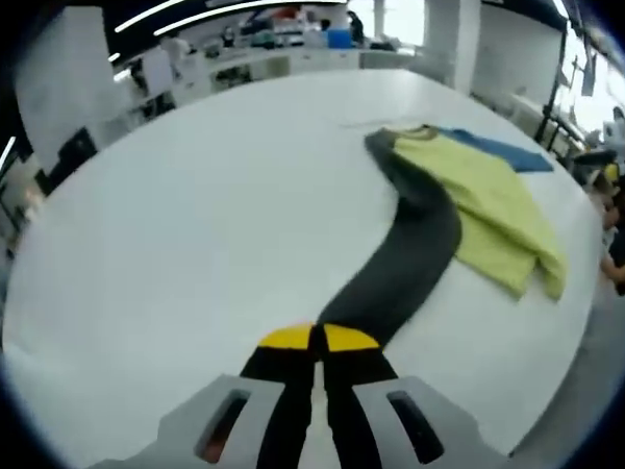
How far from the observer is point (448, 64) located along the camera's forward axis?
2.254 meters

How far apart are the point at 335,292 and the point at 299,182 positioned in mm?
163

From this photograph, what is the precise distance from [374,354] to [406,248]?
5.80 inches

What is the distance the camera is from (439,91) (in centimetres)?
63.4

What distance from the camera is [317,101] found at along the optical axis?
50.7cm

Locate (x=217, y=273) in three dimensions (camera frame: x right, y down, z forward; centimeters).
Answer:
(-10.2, 4.2, 21.9)

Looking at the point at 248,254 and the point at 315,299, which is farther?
the point at 248,254

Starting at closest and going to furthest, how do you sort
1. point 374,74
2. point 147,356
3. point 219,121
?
1. point 147,356
2. point 219,121
3. point 374,74

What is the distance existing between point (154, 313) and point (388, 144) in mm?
417

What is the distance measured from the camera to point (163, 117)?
63.7 centimetres

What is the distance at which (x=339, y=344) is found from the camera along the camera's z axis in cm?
8.8

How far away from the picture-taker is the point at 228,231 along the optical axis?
253 mm

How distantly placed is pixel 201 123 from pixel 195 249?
43.6cm

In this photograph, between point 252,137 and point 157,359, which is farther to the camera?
point 252,137

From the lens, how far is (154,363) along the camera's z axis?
0.155m

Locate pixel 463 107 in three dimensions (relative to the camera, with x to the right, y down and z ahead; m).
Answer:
(0.511, -0.429, 0.530)

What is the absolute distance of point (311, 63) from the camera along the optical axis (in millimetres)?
1742
